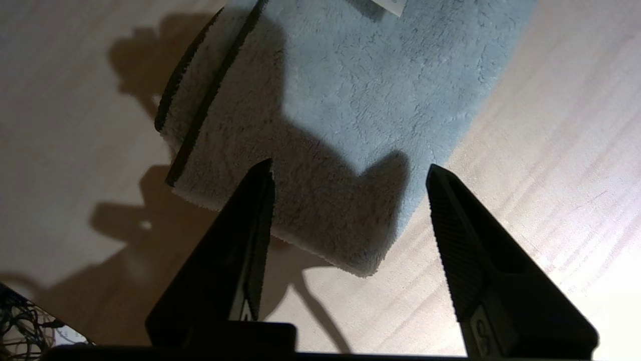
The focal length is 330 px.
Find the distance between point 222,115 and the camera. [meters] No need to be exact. 0.13
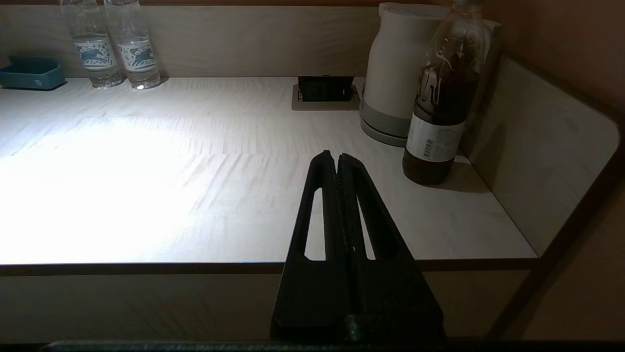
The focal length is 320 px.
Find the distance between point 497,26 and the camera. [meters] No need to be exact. 0.36
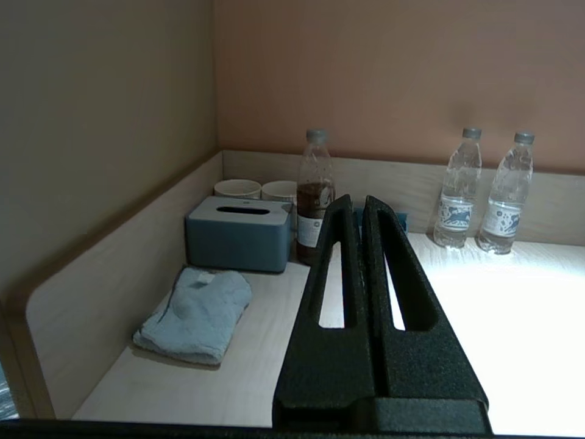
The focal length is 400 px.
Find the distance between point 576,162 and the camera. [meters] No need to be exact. 0.73
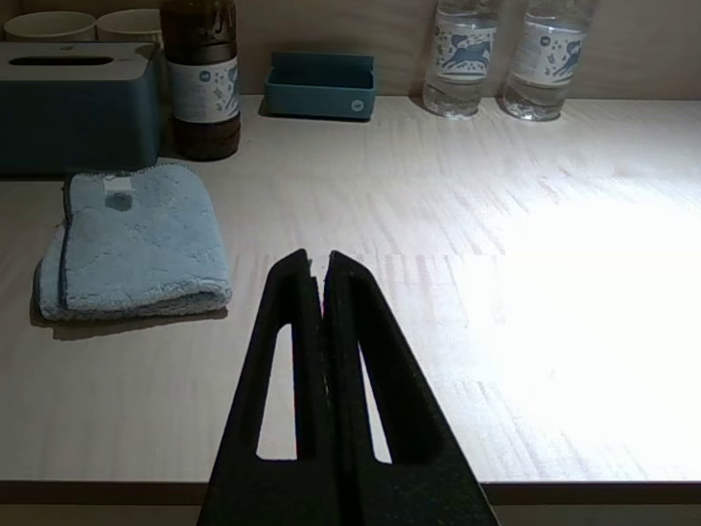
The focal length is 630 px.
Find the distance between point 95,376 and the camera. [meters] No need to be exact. 0.34
